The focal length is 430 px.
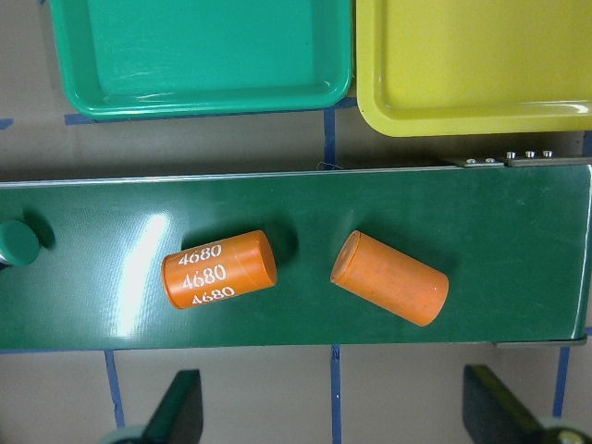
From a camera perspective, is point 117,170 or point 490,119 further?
point 117,170

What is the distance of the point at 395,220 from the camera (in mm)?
349

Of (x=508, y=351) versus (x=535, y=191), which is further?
(x=508, y=351)

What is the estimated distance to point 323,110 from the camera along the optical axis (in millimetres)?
395

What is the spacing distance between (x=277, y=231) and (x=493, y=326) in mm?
201

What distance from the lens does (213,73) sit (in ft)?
1.276

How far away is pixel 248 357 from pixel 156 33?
12.99 inches

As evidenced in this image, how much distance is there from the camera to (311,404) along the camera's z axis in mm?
471

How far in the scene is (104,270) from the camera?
36.9 cm

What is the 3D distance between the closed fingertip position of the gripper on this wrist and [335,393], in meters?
0.332

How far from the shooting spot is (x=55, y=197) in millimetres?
352

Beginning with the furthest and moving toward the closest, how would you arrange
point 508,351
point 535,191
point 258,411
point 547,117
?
1. point 258,411
2. point 508,351
3. point 547,117
4. point 535,191

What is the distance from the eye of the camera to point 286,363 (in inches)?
18.10

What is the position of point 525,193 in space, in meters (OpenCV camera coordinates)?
(0.180, -0.022, 0.339)

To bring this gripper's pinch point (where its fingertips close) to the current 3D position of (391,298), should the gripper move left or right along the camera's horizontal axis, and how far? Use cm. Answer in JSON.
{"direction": "right", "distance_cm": 5.9}

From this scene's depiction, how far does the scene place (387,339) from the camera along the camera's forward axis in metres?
0.375

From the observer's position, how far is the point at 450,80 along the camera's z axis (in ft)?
1.255

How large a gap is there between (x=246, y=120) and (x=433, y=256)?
0.206 meters

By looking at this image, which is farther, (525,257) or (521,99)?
(521,99)

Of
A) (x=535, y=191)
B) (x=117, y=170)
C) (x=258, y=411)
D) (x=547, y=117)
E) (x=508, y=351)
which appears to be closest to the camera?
(x=535, y=191)

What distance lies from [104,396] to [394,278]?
362mm

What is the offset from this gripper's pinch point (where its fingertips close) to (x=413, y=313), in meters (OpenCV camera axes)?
(0.076, 0.012, 0.169)

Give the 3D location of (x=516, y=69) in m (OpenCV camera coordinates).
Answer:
(0.193, -0.134, 0.378)

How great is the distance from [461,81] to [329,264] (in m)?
0.200

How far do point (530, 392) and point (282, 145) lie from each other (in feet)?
1.213

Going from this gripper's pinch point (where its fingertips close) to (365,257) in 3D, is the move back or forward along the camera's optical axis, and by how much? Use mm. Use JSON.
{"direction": "forward", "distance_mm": 164}

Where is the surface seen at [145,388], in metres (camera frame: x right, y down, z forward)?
(-0.168, 0.183, 0.474)
